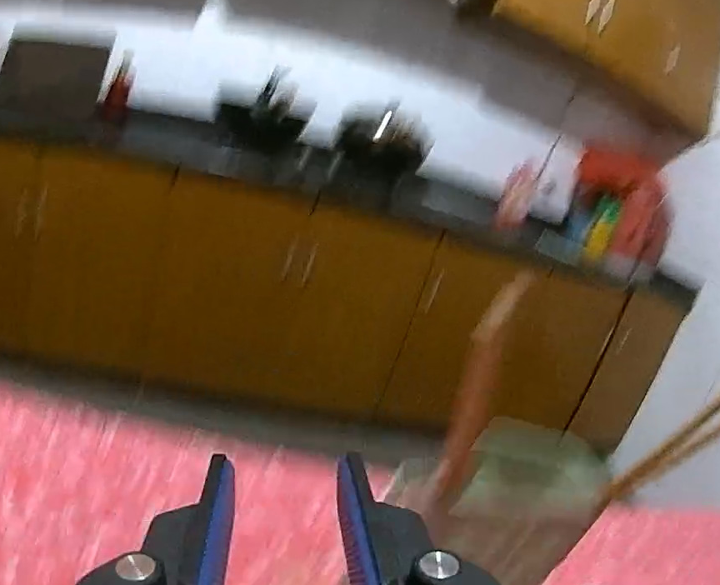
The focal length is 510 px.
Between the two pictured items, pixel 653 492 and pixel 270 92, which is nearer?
pixel 270 92

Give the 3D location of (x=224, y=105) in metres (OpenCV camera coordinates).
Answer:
(-0.390, -0.573, 1.440)

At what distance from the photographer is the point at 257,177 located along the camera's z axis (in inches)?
51.17

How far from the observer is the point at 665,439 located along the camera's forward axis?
1.74m

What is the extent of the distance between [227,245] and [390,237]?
0.45 m

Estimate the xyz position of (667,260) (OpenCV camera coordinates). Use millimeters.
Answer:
(1349, -171, 1952)

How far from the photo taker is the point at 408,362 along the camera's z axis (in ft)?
5.24

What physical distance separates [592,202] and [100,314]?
1.94 meters

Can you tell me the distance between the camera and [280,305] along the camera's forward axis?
4.721 ft

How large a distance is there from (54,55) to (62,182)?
0.70 meters

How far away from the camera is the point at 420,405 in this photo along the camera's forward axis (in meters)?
1.67

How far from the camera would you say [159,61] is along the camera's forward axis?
1617 millimetres

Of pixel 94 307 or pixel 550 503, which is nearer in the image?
pixel 550 503

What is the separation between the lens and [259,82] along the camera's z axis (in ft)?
5.66

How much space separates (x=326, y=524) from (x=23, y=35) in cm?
192.8

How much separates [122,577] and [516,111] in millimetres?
2172

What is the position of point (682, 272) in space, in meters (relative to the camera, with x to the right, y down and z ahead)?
(1.369, -0.117, 1.853)

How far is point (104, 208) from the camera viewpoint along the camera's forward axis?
48.37 inches

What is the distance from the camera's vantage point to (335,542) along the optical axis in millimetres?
368

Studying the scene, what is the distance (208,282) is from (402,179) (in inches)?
33.79

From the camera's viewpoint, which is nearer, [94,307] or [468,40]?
[94,307]

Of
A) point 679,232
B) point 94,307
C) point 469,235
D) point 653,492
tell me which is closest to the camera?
point 94,307

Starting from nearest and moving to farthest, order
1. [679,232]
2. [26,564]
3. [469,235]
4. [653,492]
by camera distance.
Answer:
[26,564], [469,235], [653,492], [679,232]
